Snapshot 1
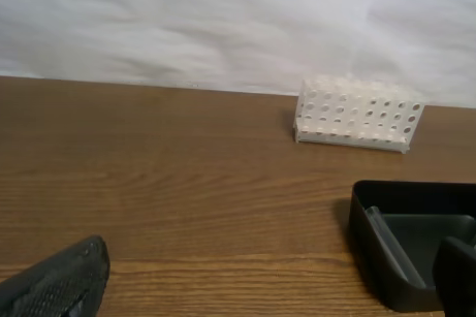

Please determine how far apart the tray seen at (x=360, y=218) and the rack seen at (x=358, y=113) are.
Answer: Approximately 7.8 inches
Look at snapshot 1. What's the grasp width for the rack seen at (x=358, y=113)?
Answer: Approximately 3.9 inches
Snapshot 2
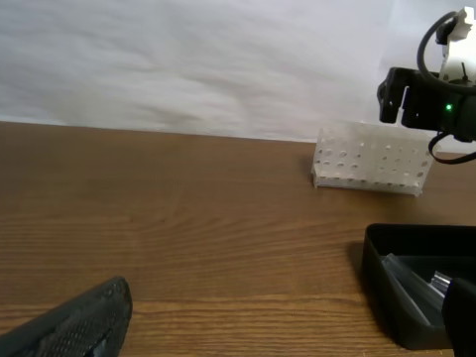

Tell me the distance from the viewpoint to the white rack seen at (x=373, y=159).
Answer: Approximately 19.3 inches
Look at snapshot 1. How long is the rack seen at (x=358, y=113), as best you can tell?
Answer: Approximately 7.3 inches
